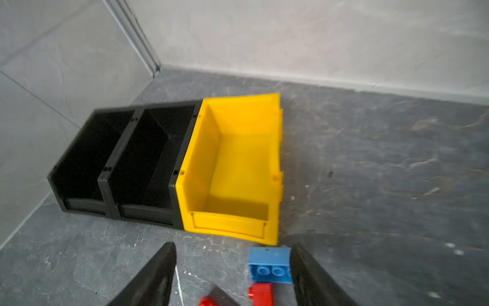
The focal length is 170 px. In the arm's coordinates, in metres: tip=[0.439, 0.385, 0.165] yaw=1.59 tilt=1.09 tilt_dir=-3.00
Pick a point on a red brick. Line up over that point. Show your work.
Red brick: pixel (260, 294)
Going straight down, the gripper lands at: (256, 265)
Error right in the image: about 0.002 m
Error up in the image: about -0.024 m
Image right, in the arm's axes = (cos(yaw), sin(yaw)) = (cos(1.59), sin(1.59)) = (-0.019, 1.000)
Image up, in the arm's axes = (-sin(yaw), cos(yaw)) = (-1.000, -0.019)
Move = error right * image right + error up * image up = 0.002 * (-0.019, 1.000) + (-0.024) * (-1.000, -0.019) = (0.024, 0.002) m
Goal = tip + move = (0.439, 0.385) + (0.024, 0.002) = (0.463, 0.387) m
Distance to move = sqrt(0.024^2 + 0.002^2) = 0.024 m
Lined up already (within 0.02 m)? 0.024 >= 0.02, so no
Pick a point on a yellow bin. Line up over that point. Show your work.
Yellow bin: pixel (182, 185)
Going straight down, the gripper lands at: (256, 265)
Error right in the image: about -0.081 m
Error up in the image: about 0.078 m
Image right, in the arm's axes = (cos(yaw), sin(yaw)) = (cos(1.59), sin(1.59)) = (-0.019, 1.000)
Image up, in the arm's axes = (-sin(yaw), cos(yaw)) = (-1.000, -0.019)
Move = error right * image right + error up * image up = -0.081 * (-0.019, 1.000) + 0.078 * (-1.000, -0.019) = (-0.076, -0.082) m
Goal = tip + move = (0.439, 0.385) + (-0.076, -0.082) = (0.363, 0.303) m
Distance to move = sqrt((-0.076)^2 + (-0.082)^2) = 0.112 m
Lined up already (within 0.02 m)? 0.112 >= 0.02, so no
